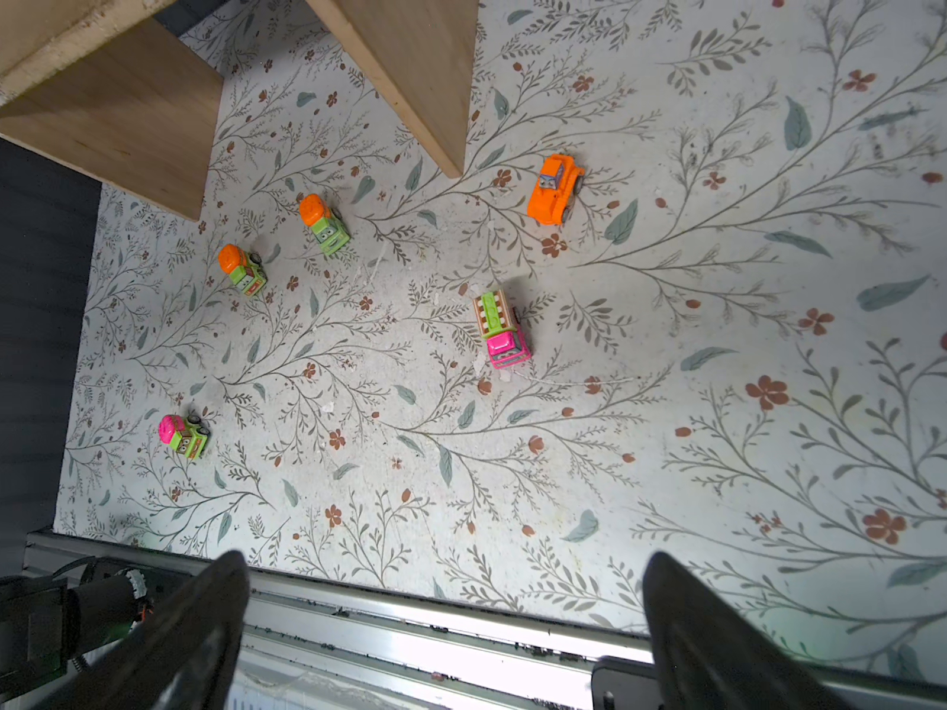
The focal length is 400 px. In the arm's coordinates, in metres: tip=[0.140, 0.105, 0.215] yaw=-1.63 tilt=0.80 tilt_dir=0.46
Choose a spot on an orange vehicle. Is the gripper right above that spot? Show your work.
Orange vehicle: at (559, 178)
Where the gripper would land: (579, 482)
Gap right in the image ≈ 0.006 m (measured parallel to the ground, though from here the point appears left of the landing spot)
Gap up in the image ≈ 0.199 m
Image right, in the arm's axes = (cos(yaw), sin(yaw)) = (cos(-1.63), sin(-1.63)) = (-0.059, -0.998)
Image up, in the arm's axes = (-sin(yaw), cos(yaw)) = (0.998, -0.059)
Move = gap right * image right + gap up * image up = 0.006 * (-0.059, -0.998) + 0.199 * (0.998, -0.059) = (0.198, -0.018) m
Goal = tip + move = (0.140, 0.105) + (0.198, -0.018) = (0.338, 0.087) m
Distance to move = sqrt(0.198^2 + (-0.018)^2) = 0.199 m
Lined up (within 0.02 m)? 0.199 >= 0.02, so no
